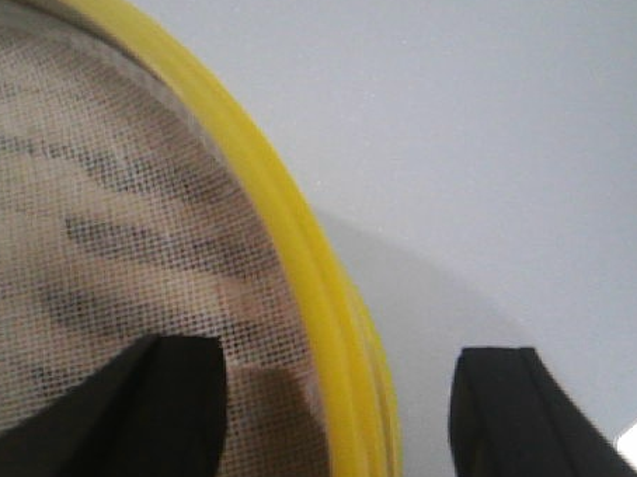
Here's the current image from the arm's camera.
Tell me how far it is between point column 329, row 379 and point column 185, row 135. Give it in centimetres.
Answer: Approximately 6.5 centimeters.
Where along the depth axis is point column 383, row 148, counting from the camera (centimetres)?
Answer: Approximately 23.3 centimeters.
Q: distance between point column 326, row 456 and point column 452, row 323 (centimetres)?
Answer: Approximately 10.0 centimeters.
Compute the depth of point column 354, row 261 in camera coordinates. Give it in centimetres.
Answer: Approximately 22.6 centimeters.
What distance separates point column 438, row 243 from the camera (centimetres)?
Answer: Approximately 22.5 centimeters.
